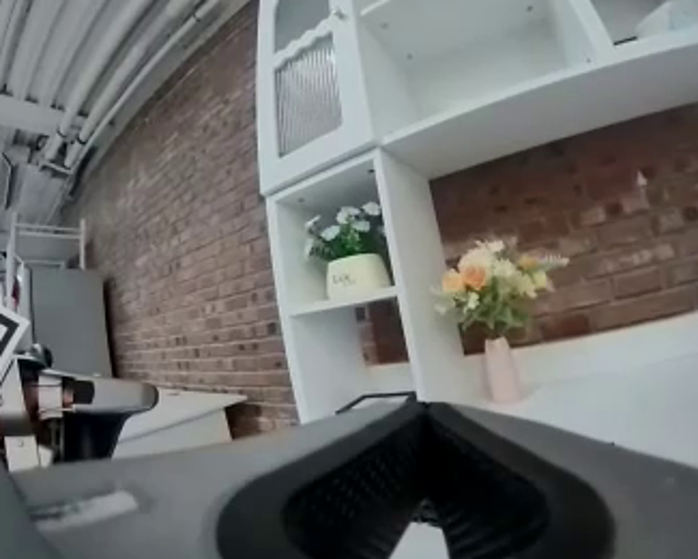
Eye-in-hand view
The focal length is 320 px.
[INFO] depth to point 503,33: 58.4 centimeters
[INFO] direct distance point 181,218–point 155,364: 80.9 centimeters
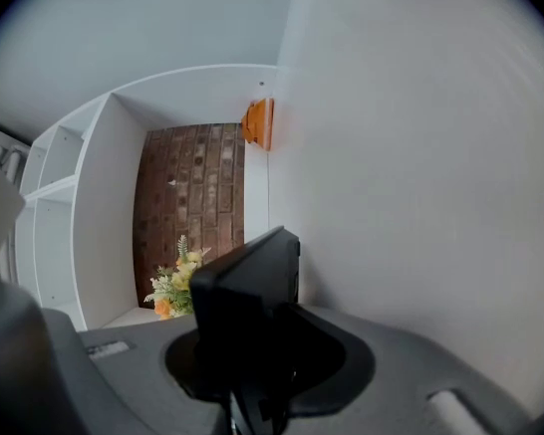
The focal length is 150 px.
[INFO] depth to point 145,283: 47.2 centimeters
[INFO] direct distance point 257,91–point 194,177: 39.4 centimeters
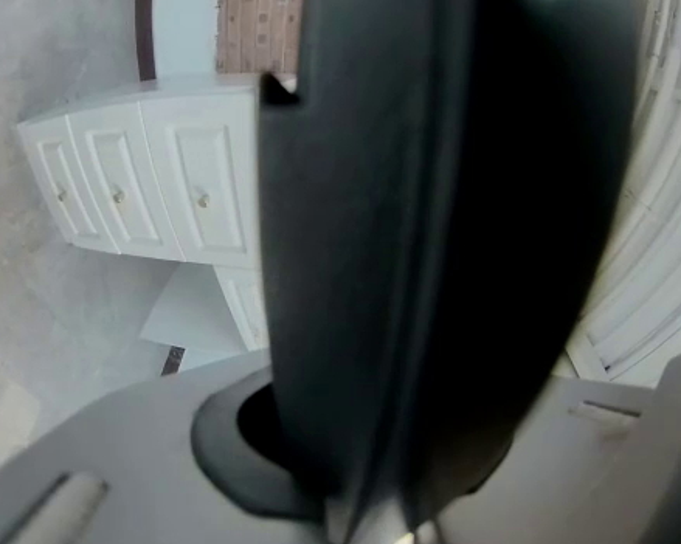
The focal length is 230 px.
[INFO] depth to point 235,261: 53.5 centimeters
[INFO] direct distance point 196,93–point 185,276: 119.2 centimeters
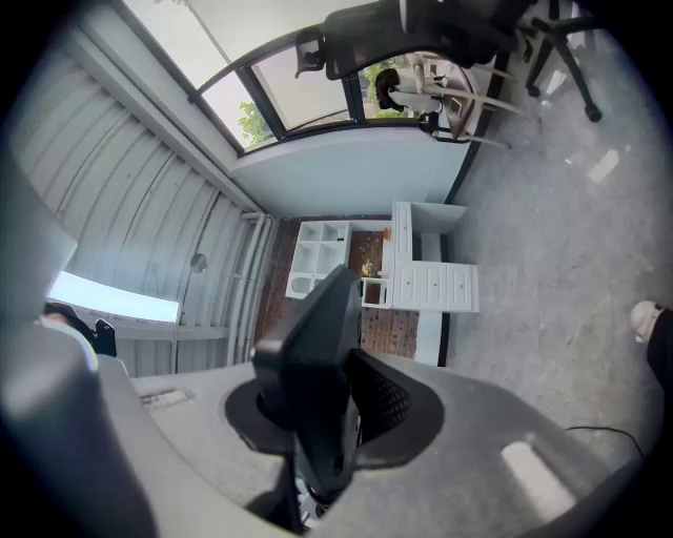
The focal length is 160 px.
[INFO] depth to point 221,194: 180.0 centimeters
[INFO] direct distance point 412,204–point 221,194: 242.3 centimeters
